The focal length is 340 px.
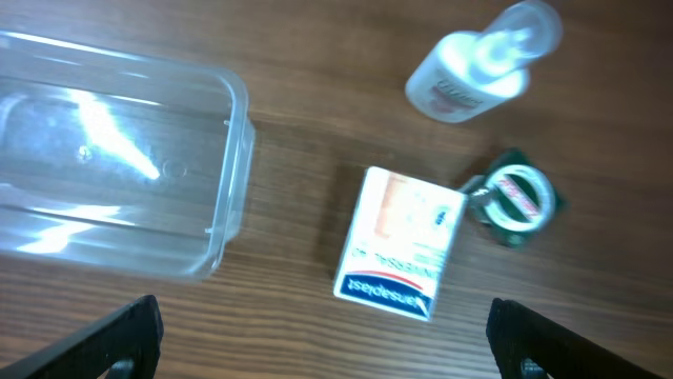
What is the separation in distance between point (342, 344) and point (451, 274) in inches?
4.66

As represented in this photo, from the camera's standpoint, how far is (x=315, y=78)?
0.312 metres

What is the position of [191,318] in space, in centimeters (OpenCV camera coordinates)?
(-12.6, 11.5, 30.1)

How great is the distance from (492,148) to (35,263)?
0.424 metres

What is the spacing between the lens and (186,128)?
1.001 feet

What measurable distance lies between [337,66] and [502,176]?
175 mm

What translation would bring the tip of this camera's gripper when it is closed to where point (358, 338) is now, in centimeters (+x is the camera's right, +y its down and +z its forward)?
(2.2, 10.1, 21.3)

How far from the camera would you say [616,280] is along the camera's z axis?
0.321 metres

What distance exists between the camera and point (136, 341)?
0.266ft

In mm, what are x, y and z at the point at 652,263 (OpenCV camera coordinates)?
(305, 72, 324)

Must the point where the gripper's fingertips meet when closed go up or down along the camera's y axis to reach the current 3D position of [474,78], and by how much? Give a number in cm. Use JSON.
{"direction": "up", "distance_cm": 10.5}

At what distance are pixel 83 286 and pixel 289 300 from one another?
0.597 feet

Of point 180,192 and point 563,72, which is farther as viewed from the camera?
point 563,72

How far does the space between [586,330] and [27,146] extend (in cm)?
53.7

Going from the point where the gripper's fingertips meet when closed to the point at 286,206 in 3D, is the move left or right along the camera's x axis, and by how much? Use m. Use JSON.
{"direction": "left", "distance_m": 0.042}

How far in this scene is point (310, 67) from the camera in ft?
1.025

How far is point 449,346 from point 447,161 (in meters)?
0.170

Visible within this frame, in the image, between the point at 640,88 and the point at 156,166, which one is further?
the point at 640,88

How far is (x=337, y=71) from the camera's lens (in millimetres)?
314

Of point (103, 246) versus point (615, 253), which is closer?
point (103, 246)

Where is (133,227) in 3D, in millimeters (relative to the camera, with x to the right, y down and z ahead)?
(-178, 35, 300)

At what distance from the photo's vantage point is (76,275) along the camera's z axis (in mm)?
298

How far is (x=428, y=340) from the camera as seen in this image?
311mm

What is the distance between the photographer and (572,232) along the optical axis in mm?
320

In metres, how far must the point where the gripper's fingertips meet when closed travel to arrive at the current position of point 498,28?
0.178
